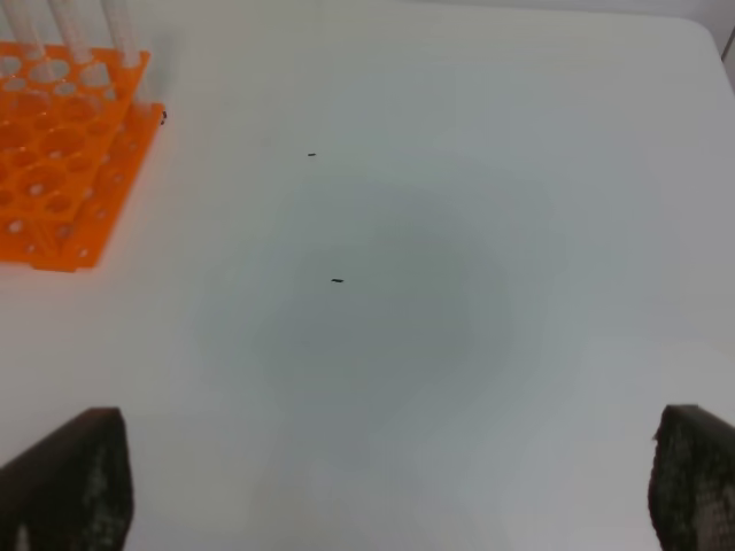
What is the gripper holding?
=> Nothing
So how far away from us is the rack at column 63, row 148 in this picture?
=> 47.4 centimetres
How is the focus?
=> Soft, with blurry gripper fingers
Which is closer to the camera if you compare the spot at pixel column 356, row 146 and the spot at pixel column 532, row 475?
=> the spot at pixel column 532, row 475
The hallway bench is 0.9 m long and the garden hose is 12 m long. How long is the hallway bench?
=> 0.9 m
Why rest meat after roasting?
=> Resting helps the meat keep its juices when it is cut.
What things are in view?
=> An orange rack with round holes, some clear tubes, a pale tabletop with small dark marks, and two dark gripper fingers.
